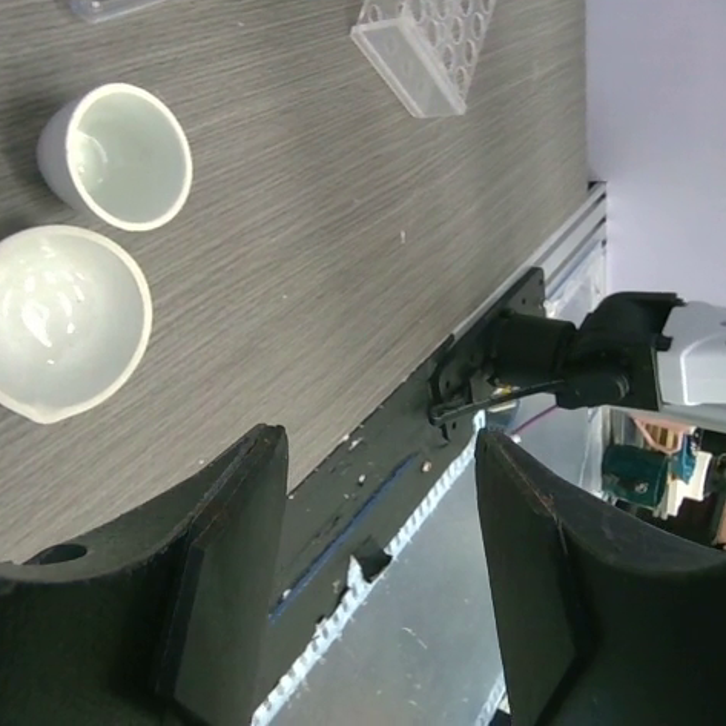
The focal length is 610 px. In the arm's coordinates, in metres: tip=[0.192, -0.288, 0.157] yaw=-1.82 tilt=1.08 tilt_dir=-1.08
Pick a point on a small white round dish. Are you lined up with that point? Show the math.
Small white round dish: pixel (51, 323)
Spot straight below the gripper: (101, 362)
Error right in the picture ≈ -0.013 m
Error up in the picture ≈ 0.016 m
Picture right, in the arm's axes = (cos(yaw), sin(yaw)) = (cos(-1.82), sin(-1.82)) = (-0.247, -0.969)
Picture up, in the arm's axes = (-sin(yaw), cos(yaw)) = (0.969, -0.247)
Move = error right × picture right + error up × picture up = -0.013 × (-0.247, -0.969) + 0.016 × (0.969, -0.247) = (0.019, 0.009) m
New position = tip + move = (0.192, -0.288) + (0.019, 0.009) = (0.211, -0.279) m
Distance to move = √(0.019² + 0.009²) = 0.021 m
Lined up (within 0.02 m)? 0.021 ≥ 0.02, so no
